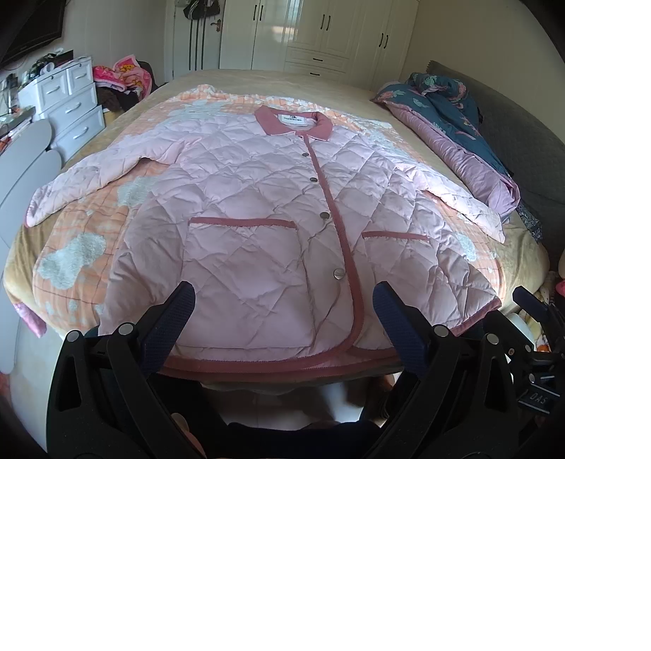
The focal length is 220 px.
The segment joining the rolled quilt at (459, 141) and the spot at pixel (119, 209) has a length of 124 centimetres.
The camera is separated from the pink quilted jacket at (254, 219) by 29 centimetres.
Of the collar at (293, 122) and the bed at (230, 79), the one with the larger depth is the bed.
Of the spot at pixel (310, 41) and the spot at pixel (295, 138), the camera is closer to the spot at pixel (295, 138).
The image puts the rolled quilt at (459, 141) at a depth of 71 centimetres.
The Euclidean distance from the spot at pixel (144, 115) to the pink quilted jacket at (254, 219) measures 62 centimetres.
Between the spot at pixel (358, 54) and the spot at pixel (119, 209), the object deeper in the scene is the spot at pixel (358, 54).
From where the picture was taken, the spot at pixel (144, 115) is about 56 centimetres away.
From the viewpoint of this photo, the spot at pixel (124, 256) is 19 centimetres away.
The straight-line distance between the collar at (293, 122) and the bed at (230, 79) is 81 centimetres.
